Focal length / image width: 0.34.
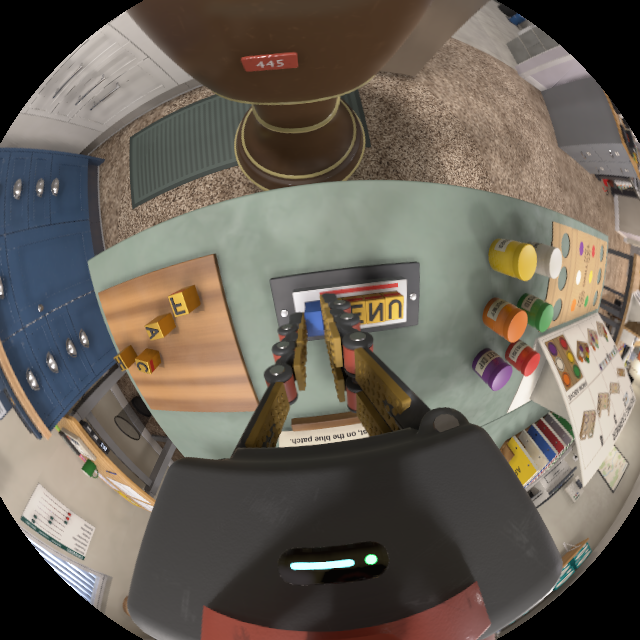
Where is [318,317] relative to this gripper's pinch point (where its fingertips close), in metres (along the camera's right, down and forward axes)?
(0.002, -0.010, 0.007)

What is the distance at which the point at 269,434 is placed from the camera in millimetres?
78

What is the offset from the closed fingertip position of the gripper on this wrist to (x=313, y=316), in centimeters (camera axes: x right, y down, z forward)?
(-0.2, -1.0, 0.7)

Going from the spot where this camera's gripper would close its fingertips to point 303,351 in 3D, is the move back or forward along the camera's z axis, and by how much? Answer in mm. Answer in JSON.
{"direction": "back", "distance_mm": 31}

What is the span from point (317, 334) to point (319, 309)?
21 millimetres

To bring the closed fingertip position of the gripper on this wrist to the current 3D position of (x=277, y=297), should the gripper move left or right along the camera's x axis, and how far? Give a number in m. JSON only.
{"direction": "left", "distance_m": 0.037}

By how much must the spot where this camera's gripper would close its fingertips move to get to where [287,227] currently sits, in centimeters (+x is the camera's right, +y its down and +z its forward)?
(-2.7, -9.3, 2.1)

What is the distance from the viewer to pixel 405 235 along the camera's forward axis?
0.197 m

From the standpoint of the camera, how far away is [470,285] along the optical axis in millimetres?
221

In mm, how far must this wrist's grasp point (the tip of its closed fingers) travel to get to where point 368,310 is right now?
52

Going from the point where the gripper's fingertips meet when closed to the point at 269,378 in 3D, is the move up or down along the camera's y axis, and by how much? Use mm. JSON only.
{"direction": "down", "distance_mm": 21}

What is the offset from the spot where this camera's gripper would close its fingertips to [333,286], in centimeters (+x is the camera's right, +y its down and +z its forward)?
(1.6, -3.8, 2.7)

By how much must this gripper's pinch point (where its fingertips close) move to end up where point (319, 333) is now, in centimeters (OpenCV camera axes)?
(0.3, 0.4, 1.2)

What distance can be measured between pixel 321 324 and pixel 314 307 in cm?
1.6

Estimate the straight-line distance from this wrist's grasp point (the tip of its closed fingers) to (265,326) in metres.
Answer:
0.079

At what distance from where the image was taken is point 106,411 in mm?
1051

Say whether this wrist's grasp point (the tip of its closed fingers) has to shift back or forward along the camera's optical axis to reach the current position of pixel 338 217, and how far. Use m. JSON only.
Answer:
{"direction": "forward", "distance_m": 0.020}

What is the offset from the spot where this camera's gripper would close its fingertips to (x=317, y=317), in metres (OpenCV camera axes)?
(0.002, -0.010, 0.007)

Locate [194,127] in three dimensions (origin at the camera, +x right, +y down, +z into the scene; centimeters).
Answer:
(-63.2, -96.9, 67.3)
